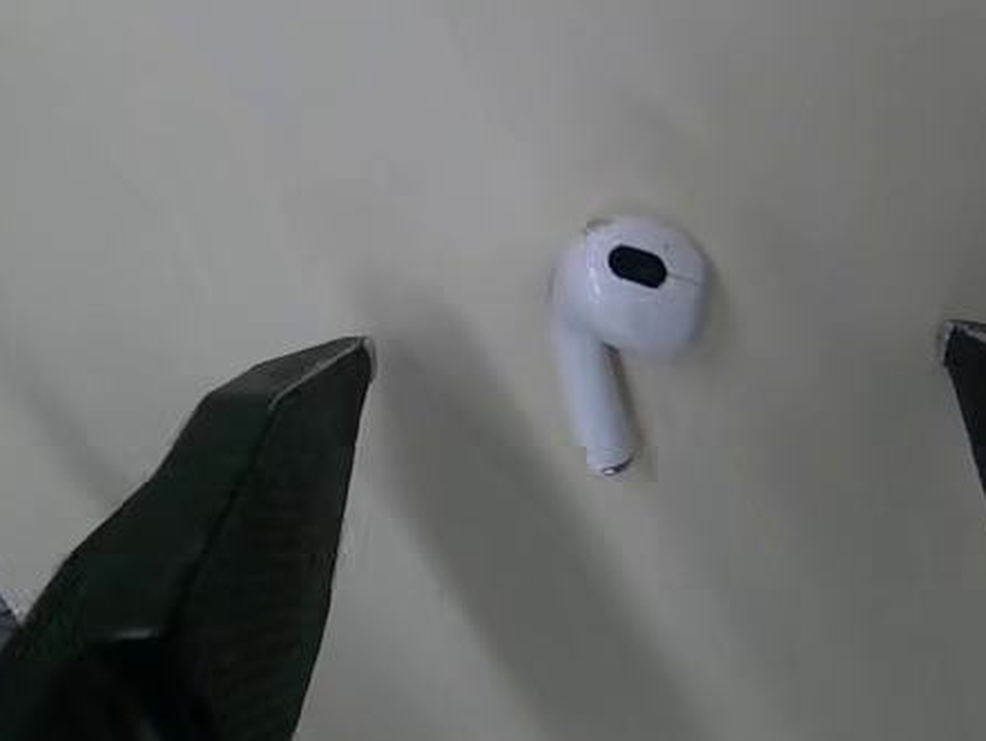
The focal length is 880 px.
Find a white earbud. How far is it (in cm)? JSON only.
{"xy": [627, 284], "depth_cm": 9.6}
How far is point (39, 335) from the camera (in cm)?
11.7
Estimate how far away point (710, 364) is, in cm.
10.3
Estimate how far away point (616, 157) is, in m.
0.10
